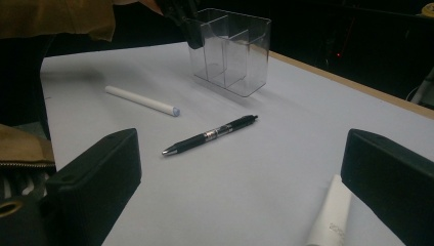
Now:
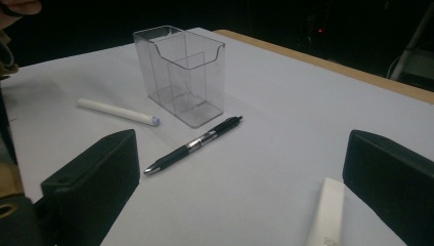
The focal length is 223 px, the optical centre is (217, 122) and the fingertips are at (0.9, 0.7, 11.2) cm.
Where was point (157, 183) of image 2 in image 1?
[172, 166]
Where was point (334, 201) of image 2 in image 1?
[341, 196]
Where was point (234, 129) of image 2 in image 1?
[249, 127]
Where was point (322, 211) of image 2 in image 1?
[329, 205]
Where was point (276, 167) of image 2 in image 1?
[287, 163]
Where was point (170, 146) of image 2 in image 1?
[188, 134]
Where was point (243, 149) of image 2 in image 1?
[256, 144]
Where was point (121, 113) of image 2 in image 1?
[144, 102]
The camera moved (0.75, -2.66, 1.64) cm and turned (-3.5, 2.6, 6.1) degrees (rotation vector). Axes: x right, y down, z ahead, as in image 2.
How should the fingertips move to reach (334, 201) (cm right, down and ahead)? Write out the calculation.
In image 1: (341, 196)
Lens distortion: small
Without the rotation = (341, 196) rotated by (3.5, -2.6, -6.1) degrees = (332, 167)
Disparity in y = 167 - 201 = -34 px
Pixels from centre = 167 - 122 = 45 px
Depth = (focal length * move down - pixels from centre * move ahead) / disparity = (223 * (-2.66) - 45 * 1.64) / (-34) = (-593.18 - 73.8) / (-34) = -666.98 / (-34) = 19.6 cm
Right of the camera = (x - centre x) * depth / focal length = (334 - 217) * 19.6 / 223 = 10.3 cm
Down from the camera = (y - centre y) * depth / focal length = (201 - 122) * 19.6 / 223 = 6.9 cm
Offset = (right, down, depth) - fingertips = (10.3, 6.9, 19.6) - (0.9, 0.7, 11.2) = (9.4, 6.2, 8.4) cm
Is that point where the fingertips would close? no
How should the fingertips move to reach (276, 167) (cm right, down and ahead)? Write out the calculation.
In image 1: (287, 163)
Lens distortion: small
Without the rotation = (287, 163) rotated by (3.5, -2.6, -6.1) degrees = (279, 142)
Disparity in y = 142 - 167 = -25 px
Pixels from centre = 142 - 122 = 20 px
Depth = (focal length * move down - pixels from centre * move ahead) / disparity = (223 * (-2.66) - 20 * 1.64) / (-25) = (-593.18 - 32.8) / (-25) = -625.98 / (-25) = 25.0 cm
Right of the camera = (x - centre x) * depth / focal length = (276 - 217) * 25.0 / 223 = 6.6 cm
Down from the camera = (y - centre y) * depth / focal length = (167 - 122) * 25.0 / 223 = 5.0 cm
Offset = (right, down, depth) - fingertips = (6.6, 5.0, 25.0) - (0.9, 0.7, 11.2) = (5.7, 4.3, 13.8) cm
Is that point where the fingertips would close? no
